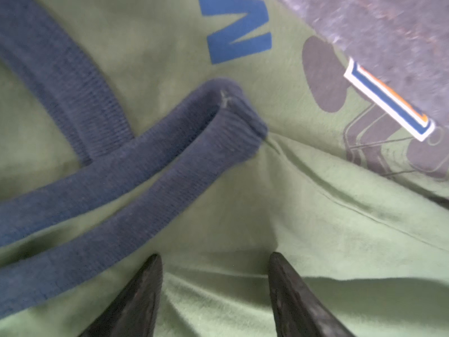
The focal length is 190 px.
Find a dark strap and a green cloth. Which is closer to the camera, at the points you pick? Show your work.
Dark strap: pixel (14, 25), depth ≈ 7.1 cm
Green cloth: pixel (385, 247), depth ≈ 10.6 cm
Comparison: 7.1 < 10.6
Closer: dark strap
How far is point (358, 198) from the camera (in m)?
0.102
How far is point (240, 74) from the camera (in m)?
0.091
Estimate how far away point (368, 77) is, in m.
0.103
